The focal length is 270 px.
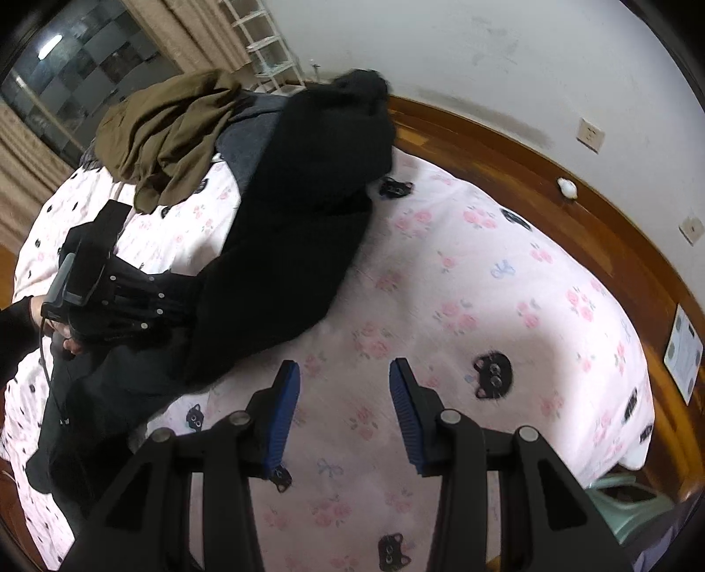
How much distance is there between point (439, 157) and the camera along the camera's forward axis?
87.5cm

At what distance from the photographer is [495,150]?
795 millimetres

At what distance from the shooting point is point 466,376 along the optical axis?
0.521ft

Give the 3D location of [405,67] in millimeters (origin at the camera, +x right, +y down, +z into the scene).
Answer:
(222, -869, 751)

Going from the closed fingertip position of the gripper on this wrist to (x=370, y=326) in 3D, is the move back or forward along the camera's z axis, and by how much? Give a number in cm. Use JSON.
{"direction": "forward", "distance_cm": 6.4}

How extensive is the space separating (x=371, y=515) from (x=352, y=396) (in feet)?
0.295

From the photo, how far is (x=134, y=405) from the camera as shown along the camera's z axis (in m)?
0.210

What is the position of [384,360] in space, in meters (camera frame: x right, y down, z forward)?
(0.025, 0.045, 0.179)

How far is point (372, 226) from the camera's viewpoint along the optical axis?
0.226 meters

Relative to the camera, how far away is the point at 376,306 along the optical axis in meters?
0.198

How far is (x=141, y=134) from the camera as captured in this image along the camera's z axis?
0.351 metres

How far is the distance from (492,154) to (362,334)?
0.977 meters

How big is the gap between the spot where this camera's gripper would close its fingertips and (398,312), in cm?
7.5

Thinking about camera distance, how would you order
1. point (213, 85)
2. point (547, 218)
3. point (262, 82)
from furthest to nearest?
1. point (262, 82)
2. point (547, 218)
3. point (213, 85)

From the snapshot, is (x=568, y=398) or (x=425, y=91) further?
(x=425, y=91)

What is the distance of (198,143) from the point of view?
1.190 ft

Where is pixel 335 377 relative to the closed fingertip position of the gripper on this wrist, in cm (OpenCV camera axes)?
(-0.9, 2.3, 5.6)

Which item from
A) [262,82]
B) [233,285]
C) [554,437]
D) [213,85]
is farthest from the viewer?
[262,82]

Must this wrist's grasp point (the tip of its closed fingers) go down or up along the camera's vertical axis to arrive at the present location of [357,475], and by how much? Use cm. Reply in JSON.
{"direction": "down", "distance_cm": 8.5}

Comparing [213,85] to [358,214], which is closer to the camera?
[358,214]

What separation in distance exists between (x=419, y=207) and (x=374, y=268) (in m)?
0.071

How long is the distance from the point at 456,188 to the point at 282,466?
11.09 inches

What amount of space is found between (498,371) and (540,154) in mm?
897

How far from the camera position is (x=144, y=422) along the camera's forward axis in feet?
0.751

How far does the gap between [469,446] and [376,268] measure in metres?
0.162

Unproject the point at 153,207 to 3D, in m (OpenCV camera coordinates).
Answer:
(-0.357, -0.159, 0.386)
